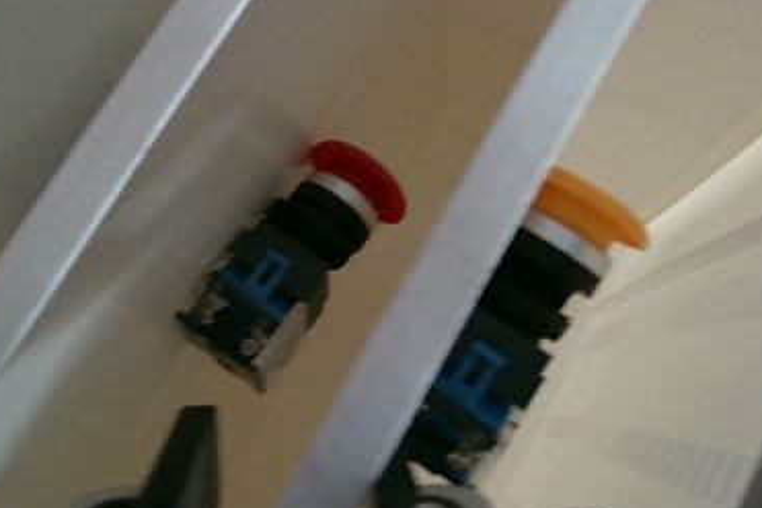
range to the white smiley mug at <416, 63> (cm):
No white smiley mug visible
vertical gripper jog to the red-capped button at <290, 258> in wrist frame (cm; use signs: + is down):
-2.0
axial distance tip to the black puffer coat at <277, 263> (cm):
Black puffer coat not found
